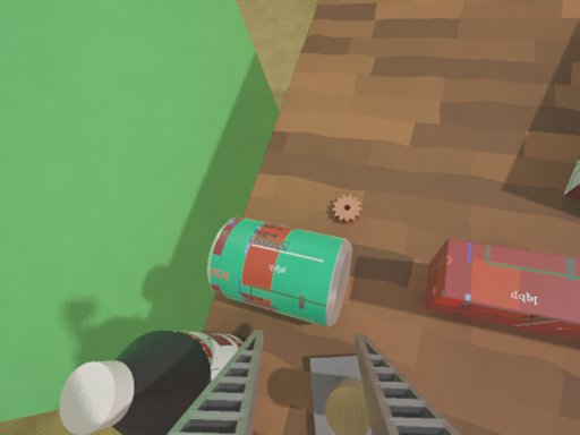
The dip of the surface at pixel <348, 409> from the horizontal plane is 0 deg.
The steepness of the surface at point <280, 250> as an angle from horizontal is 13 deg.
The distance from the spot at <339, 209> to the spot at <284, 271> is 0.105 metres.
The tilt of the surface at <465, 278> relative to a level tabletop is 0 deg.
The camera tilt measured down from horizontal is 65 deg.
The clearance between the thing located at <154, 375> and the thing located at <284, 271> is 0.030 metres.
